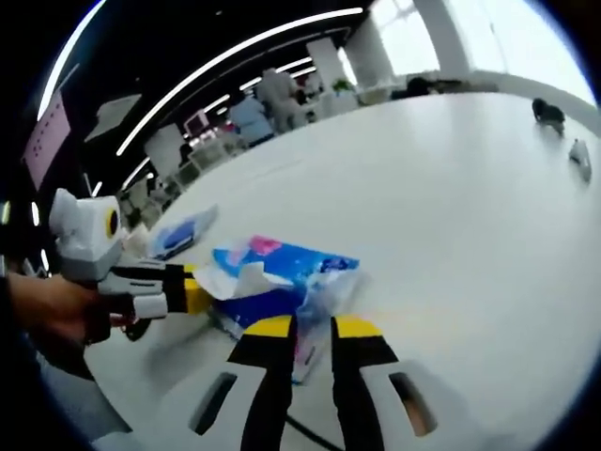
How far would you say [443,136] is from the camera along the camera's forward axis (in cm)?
30.4

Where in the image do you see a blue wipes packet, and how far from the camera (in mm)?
(178, 235), 377 mm

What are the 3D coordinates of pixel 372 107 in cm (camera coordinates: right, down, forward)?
(30.0, -58.7, 79.9)

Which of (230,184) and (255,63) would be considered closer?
(230,184)

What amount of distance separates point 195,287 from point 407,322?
17.2 centimetres

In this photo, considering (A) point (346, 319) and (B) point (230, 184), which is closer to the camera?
(A) point (346, 319)

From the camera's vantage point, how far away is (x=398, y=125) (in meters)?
0.441

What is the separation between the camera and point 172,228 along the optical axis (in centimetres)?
43.5

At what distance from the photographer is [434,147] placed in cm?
28.0

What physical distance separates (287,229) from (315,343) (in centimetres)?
15.4

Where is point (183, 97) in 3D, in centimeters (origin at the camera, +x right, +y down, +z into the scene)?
(-332.9, -347.9, 358.2)

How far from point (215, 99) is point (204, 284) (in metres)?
5.899

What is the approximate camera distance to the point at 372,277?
15.2 centimetres

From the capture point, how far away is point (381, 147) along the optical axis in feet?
1.144

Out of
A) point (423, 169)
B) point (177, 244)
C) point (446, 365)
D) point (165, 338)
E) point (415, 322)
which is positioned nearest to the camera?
point (446, 365)

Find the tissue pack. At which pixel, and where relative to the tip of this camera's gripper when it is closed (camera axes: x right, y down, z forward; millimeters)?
[282,268], offset (-35, -22, 40)

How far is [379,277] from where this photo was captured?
0.489ft

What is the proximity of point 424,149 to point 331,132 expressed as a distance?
0.391 meters

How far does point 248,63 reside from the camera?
378.2 centimetres
